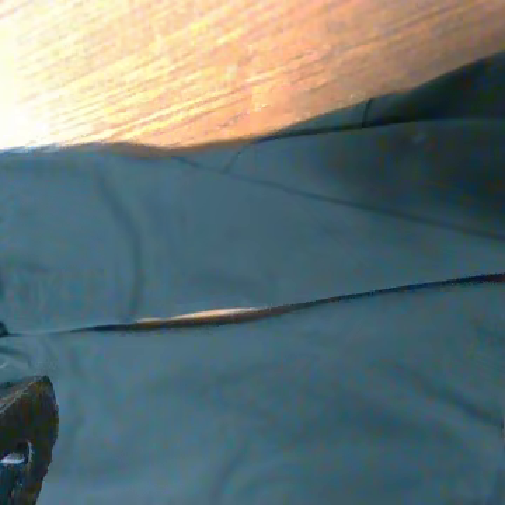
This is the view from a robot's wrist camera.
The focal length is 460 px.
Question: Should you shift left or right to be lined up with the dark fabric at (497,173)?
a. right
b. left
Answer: a

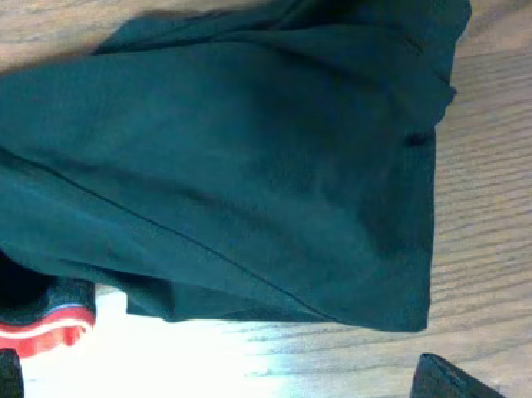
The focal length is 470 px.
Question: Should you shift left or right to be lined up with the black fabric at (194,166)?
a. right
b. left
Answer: b

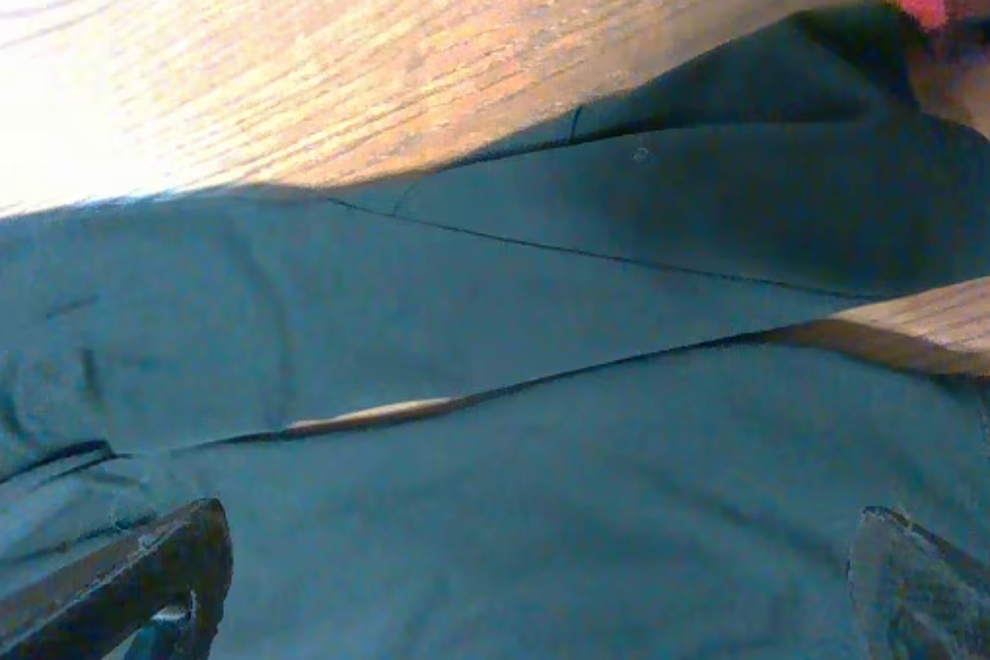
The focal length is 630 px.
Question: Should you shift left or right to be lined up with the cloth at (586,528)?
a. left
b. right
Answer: b

